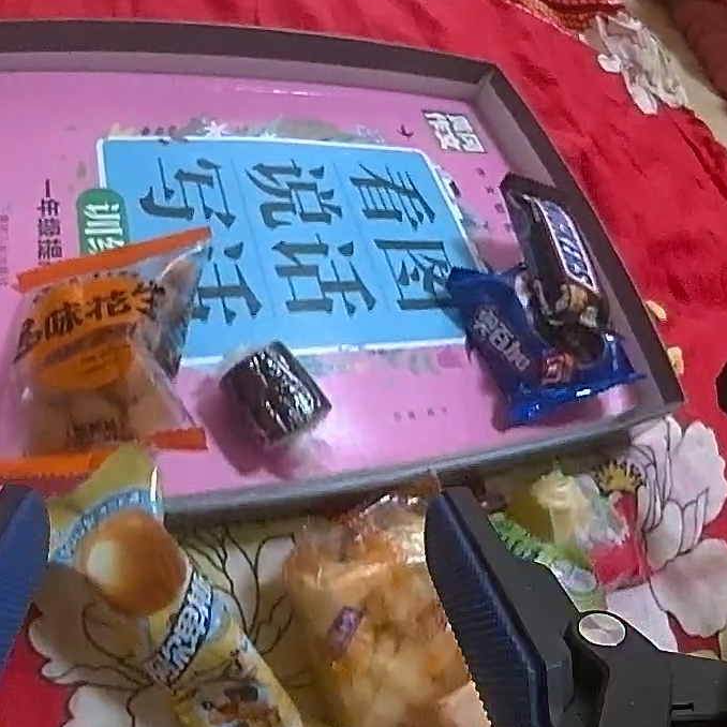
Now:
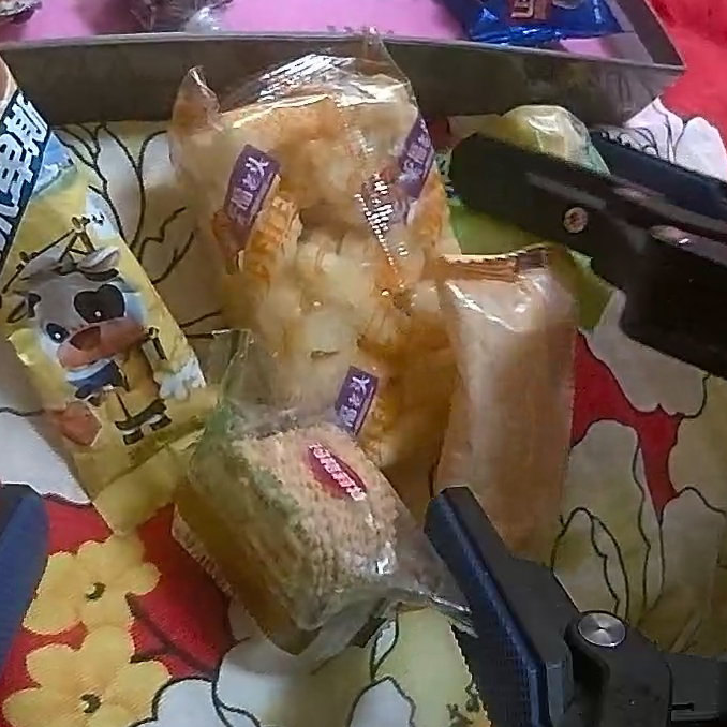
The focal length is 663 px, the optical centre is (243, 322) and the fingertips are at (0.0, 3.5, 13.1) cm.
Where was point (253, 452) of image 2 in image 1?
out of view
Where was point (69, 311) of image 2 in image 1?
[219, 695]
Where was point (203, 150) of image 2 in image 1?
[310, 588]
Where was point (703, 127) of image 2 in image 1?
[700, 430]
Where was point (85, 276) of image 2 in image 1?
[234, 681]
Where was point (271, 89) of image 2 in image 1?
[357, 536]
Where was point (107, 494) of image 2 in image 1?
out of view
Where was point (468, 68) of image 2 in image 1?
[502, 463]
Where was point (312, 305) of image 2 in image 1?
[378, 690]
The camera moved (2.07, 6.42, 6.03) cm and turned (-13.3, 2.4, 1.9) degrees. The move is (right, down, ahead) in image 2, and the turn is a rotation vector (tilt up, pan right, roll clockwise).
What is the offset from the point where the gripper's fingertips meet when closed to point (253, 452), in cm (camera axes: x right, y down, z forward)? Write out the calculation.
In image 1: out of view, so can't triangulate
Depth by eye ≈ 10.3 cm
Right of the camera = (x - centre x) · depth / focal length = (253 - 243) · 10.3 / 663 = 0.2 cm
Down from the camera = (y - centre y) · depth / focal length = (452 - 322) · 10.3 / 663 = 2.0 cm
Offset = (right, down, depth) - fingertips = (0.2, 2.0, 10.3) - (0.0, 3.5, 13.1) = (0.2, -1.5, -2.8) cm
Would the fingertips close on that exact spot? no
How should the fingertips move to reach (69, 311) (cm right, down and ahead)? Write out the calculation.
In image 1: (219, 695)
Lens distortion: too large to triangulate
Depth by eye ≈ 11.8 cm
Right of the camera = (x - centre x) · depth / focal length = (69 - 243) · 11.8 / 663 = -3.1 cm
Down from the camera = (y - centre y) · depth / focal length = (311 - 322) · 11.8 / 663 = -0.2 cm
Offset = (right, down, depth) - fingertips = (-3.1, -0.2, 11.8) - (0.0, 3.5, 13.1) = (-3.1, -3.7, -1.3) cm
Would the fingertips close on that exact spot? no
